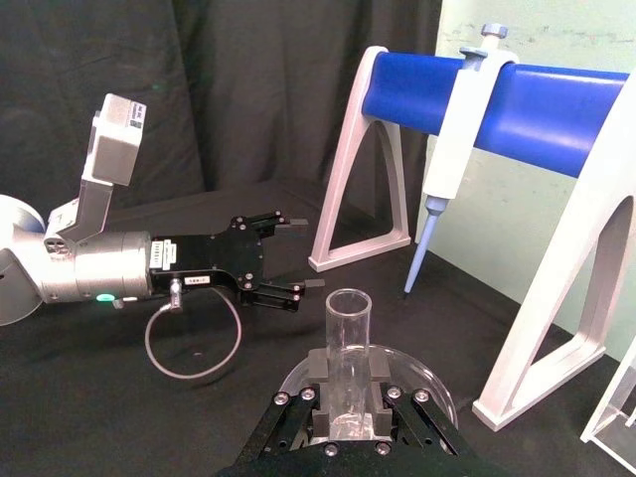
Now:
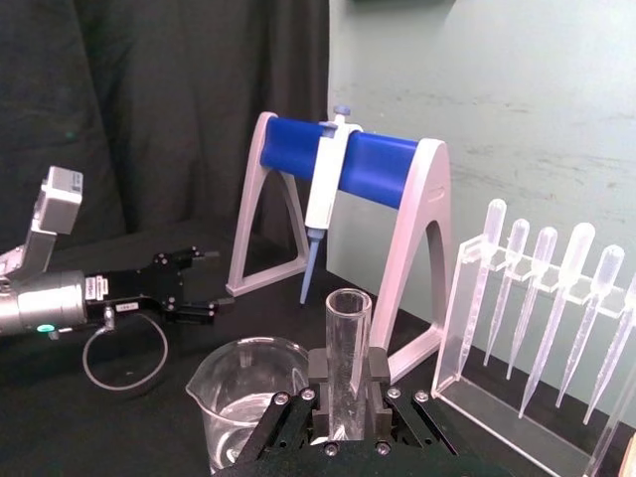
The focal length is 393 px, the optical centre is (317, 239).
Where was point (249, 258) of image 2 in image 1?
[338, 228]
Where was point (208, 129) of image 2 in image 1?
[295, 78]
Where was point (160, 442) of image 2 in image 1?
[228, 449]
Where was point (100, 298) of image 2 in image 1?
[167, 268]
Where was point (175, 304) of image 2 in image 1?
[253, 282]
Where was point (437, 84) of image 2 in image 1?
[595, 17]
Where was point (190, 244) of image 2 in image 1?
[273, 208]
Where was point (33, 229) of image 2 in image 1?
[85, 176]
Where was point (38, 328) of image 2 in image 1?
[97, 297]
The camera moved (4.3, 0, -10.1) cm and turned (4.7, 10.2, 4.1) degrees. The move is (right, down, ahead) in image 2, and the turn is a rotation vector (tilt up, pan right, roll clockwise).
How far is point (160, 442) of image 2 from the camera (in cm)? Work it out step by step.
In image 1: (228, 449)
Lens distortion: small
Corrected for the turn = (228, 449) rotated by (-4.7, -10.2, -4.1) degrees = (162, 516)
Disparity in y = 516 - 442 = 74 px
Pixels from centre = 516 - 239 = 277 px
Depth = (focal length * move down - pixels from centre * move ahead) / disparity = (393 * 0 - 277 * (-10.1)) / 74 = (0 - (-2797.7)) / 74 = 2797.7 / 74 = 37.8 cm
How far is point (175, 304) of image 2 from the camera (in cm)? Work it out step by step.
In image 1: (253, 282)
Lens distortion: small
Corrected for the turn = (253, 282) rotated by (-4.7, -10.2, -4.1) degrees = (182, 325)
Disparity in y = 325 - 304 = 21 px
Pixels from centre = 325 - 239 = 86 px
Depth = (focal length * move down - pixels from centre * move ahead) / disparity = (393 * 0 - 86 * (-10.1)) / 21 = (0 - (-868.6)) / 21 = 868.6 / 21 = 41.4 cm
